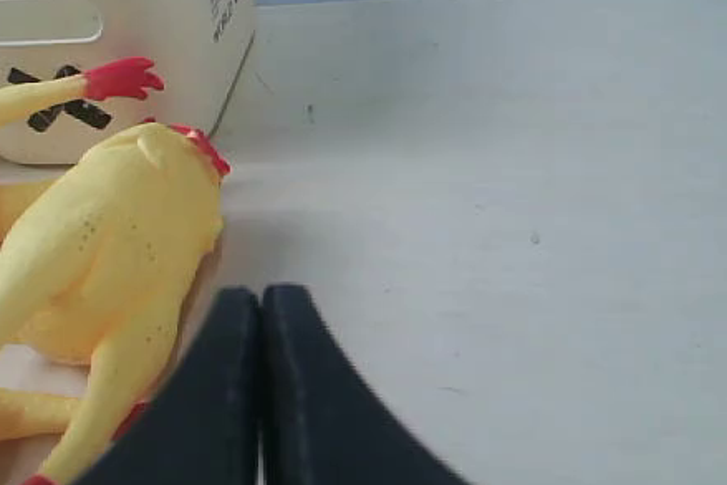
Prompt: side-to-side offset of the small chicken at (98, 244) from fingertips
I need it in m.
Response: left by 0.063 meters

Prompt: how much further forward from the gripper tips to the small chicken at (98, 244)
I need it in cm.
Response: 19.1 centimeters

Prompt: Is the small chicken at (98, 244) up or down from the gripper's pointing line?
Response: down

